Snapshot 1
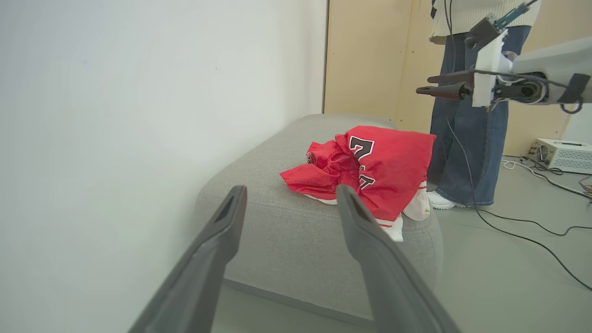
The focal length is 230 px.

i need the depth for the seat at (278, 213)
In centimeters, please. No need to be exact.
45 centimetres
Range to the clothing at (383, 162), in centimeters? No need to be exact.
36 centimetres
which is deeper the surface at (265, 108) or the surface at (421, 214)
The surface at (265, 108)
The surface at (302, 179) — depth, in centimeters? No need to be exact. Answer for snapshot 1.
44 centimetres
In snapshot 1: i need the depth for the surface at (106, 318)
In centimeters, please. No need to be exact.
44 centimetres
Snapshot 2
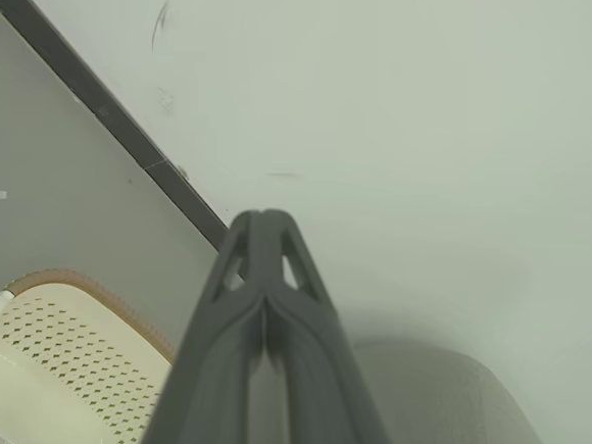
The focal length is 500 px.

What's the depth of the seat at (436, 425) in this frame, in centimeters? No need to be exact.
69 centimetres
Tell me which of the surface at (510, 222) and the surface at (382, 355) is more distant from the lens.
The surface at (382, 355)
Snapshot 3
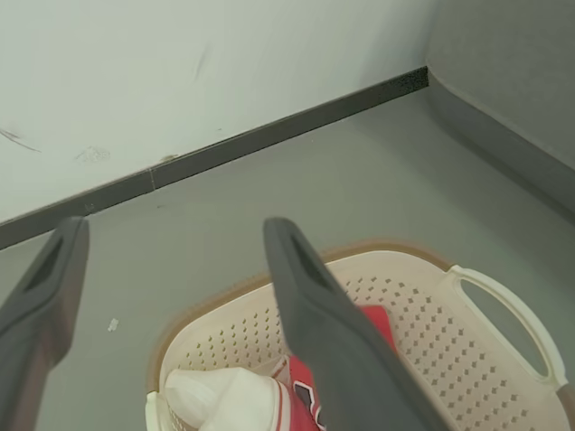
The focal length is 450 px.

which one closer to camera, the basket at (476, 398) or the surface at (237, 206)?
The basket at (476, 398)
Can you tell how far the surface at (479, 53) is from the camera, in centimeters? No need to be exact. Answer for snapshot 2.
51 centimetres
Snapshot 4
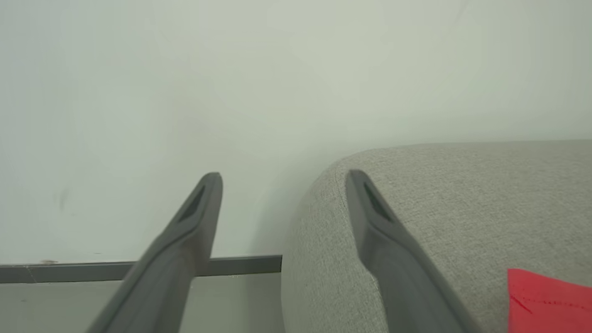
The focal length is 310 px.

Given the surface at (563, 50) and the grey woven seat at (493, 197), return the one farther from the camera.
The surface at (563, 50)
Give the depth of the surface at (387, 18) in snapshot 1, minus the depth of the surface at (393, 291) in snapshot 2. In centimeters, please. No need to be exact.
64 centimetres
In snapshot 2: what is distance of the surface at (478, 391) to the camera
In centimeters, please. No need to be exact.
73 centimetres
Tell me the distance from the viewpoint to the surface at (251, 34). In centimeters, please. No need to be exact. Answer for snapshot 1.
74 centimetres
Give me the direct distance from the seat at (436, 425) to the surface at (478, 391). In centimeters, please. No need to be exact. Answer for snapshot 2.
8 centimetres
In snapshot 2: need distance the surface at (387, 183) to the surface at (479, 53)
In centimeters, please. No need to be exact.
21 centimetres
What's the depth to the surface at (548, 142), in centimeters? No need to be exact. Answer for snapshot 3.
57 centimetres
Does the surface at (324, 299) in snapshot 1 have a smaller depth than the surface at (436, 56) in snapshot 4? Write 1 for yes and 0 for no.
0
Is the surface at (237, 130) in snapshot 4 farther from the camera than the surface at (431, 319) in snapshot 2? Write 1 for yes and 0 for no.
0
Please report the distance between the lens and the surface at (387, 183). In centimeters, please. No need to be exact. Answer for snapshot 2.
66 centimetres
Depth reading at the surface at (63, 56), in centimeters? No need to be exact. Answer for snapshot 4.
31 centimetres
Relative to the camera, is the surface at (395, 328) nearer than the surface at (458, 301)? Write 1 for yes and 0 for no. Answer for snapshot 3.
0
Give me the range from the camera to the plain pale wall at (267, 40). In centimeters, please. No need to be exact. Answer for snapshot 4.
34 centimetres
